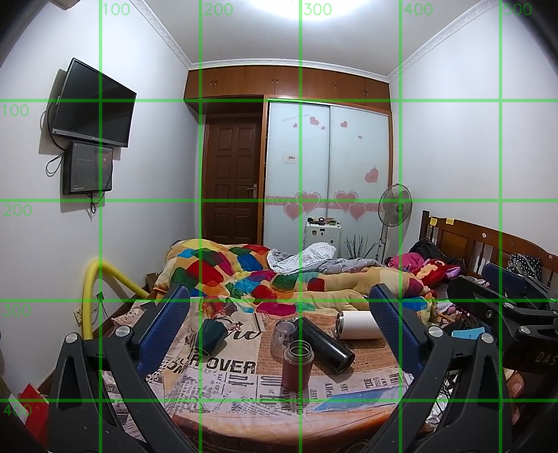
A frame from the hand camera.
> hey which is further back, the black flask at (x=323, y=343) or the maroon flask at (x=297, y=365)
The black flask
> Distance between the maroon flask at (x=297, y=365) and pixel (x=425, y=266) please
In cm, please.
115.0 centimeters
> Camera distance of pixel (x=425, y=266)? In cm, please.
108.8 centimeters
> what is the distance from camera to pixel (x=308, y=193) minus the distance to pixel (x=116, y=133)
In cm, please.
133.5 centimeters
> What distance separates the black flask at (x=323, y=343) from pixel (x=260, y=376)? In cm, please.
17.0 centimeters
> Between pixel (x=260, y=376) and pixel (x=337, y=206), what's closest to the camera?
Pixel (x=260, y=376)
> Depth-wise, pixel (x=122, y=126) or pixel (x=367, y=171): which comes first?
Pixel (x=122, y=126)
